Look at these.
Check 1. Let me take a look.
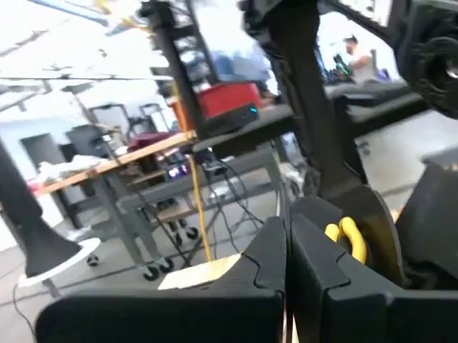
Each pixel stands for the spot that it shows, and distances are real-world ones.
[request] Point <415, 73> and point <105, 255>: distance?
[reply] My estimate is 402 cm.
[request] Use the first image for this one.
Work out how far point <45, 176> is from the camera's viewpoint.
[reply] About 248 cm from the camera.
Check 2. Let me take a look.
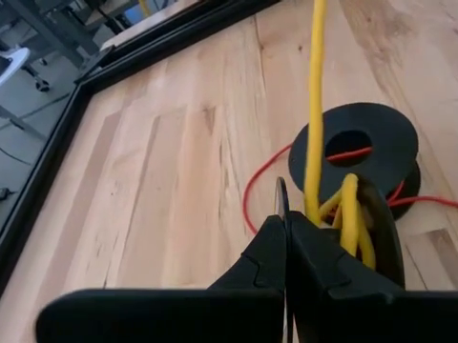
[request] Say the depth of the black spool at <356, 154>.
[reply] Looks like 16 cm.
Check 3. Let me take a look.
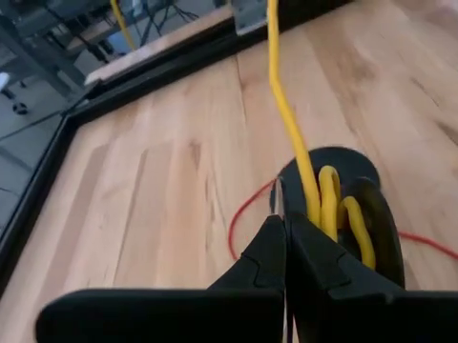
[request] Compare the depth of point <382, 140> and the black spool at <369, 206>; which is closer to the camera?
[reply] Closer: the black spool at <369, 206>
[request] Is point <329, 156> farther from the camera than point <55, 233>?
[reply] no
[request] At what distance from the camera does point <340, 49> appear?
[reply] 31 cm, roughly.
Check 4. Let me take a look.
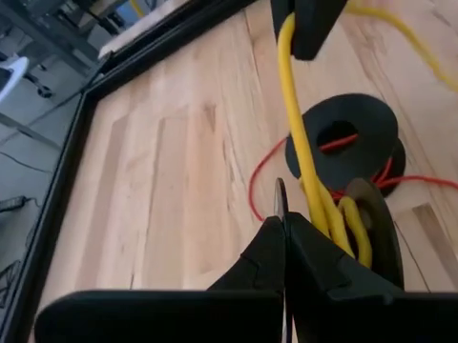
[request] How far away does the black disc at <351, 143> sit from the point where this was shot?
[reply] I'd say 18 cm.
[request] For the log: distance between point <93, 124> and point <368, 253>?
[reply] Just about 45 cm.
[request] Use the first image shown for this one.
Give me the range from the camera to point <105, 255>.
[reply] Depth: 373 cm.
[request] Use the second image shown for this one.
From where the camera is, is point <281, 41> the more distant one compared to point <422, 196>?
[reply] yes
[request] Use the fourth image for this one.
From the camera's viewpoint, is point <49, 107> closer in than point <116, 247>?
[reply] no
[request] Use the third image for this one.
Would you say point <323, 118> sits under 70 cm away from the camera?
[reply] yes
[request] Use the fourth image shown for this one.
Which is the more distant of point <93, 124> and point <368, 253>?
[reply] Point <93, 124> is farther.
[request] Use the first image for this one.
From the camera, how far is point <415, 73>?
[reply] About 16 cm from the camera.
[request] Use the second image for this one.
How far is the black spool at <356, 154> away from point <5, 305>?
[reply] approx 32 cm
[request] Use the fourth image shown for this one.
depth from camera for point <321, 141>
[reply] Close to 19 cm.
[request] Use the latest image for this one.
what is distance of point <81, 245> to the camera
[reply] Around 33 cm.
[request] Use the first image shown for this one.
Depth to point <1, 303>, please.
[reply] I'd say 330 cm.
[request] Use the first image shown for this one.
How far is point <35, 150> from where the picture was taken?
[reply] Somewhere near 436 cm.
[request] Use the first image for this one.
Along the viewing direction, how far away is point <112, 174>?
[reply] Looks like 246 cm.
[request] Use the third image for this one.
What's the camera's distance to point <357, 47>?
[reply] Its depth is about 30 cm.
